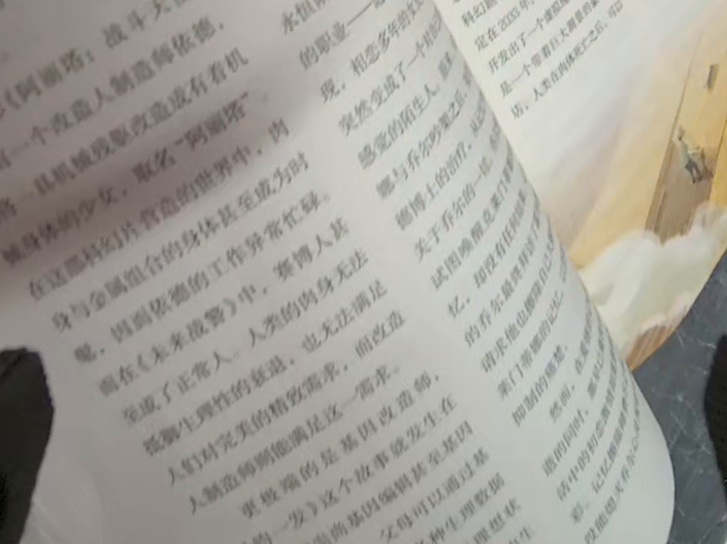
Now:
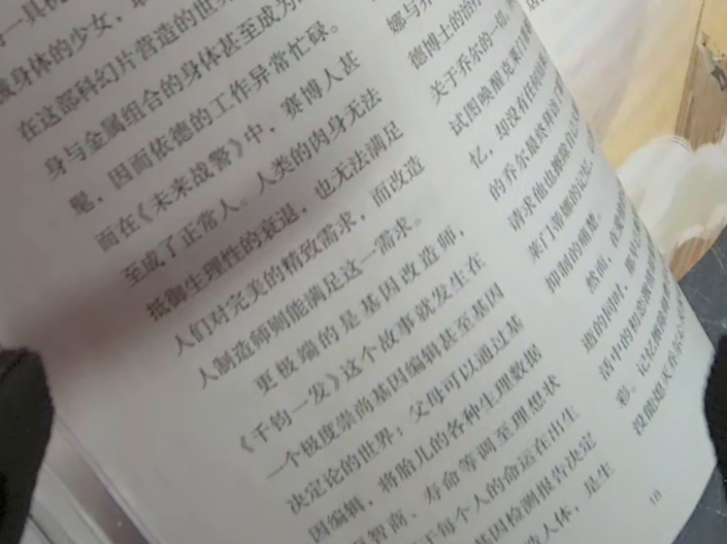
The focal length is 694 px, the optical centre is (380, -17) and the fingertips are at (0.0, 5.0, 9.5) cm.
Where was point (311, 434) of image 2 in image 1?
out of view
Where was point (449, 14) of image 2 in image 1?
[435, 173]
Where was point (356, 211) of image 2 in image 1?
[339, 362]
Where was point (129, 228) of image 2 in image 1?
[128, 376]
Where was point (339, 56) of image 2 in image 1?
[330, 222]
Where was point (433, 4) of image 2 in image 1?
[421, 165]
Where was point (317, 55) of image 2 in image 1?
[309, 222]
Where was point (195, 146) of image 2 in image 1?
[192, 306]
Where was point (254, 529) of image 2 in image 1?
out of view
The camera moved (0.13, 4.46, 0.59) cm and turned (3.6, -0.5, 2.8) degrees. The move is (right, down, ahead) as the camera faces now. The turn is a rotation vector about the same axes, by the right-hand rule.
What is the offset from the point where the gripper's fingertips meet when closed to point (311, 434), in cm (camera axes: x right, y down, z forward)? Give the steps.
In image 1: out of view, so can't triangulate
Estimated depth ~ 14.8 cm
Right of the camera ~ -1.5 cm
Down from the camera ~ 9.0 cm
From the fingertips = (right, down, depth) - fingertips = (-1.5, 9.0, 14.8) - (0.0, 5.0, 9.5) = (-1.5, 4.0, 5.3) cm
Between the fingers? no
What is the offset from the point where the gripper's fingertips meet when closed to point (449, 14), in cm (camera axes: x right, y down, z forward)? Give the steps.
In image 1: (435, 173)
Lens distortion: small
Corrected for the turn = (435, 173) rotated by (-3.6, 0.5, -2.8) degrees = (453, 218)
Shift in y = 218 - 14 = 204 px
Pixels from centre = 218 - (-17) = 235 px
Depth = (focal length * move down - pixels from centre * move ahead) / shift = (694 * 4.46 - 235 * 0.59) / 204 = (3095.24 - 138.65) / 204 = 2956.59 / 204 = 14.5 cm
Right of the camera = (x - centre x) * depth / focal length = (449 - 380) * 14.5 / 694 = 1.4 cm
Down from the camera = (y - centre y) * depth / focal length = (14 - (-17)) * 14.5 / 694 = 0.6 cm
From the fingertips = (right, down, depth) - fingertips = (1.4, 0.6, 14.5) - (0.0, 5.0, 9.5) = (1.4, -4.4, 5.0) cm
Between the fingers? no
